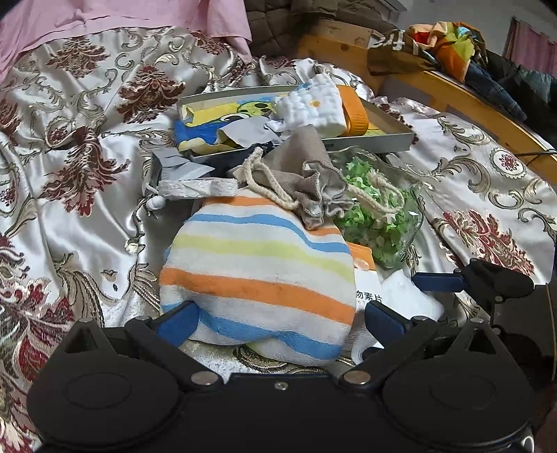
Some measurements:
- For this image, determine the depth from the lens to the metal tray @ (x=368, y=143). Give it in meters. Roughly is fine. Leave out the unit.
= 0.35
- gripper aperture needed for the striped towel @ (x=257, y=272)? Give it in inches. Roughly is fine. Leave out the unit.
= 4
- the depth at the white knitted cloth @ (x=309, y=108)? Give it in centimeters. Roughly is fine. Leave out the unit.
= 35
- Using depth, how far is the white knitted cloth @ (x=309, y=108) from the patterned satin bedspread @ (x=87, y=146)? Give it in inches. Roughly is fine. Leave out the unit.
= 12
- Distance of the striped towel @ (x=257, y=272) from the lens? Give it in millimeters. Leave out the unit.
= 136
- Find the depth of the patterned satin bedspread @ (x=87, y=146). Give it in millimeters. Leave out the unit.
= 239
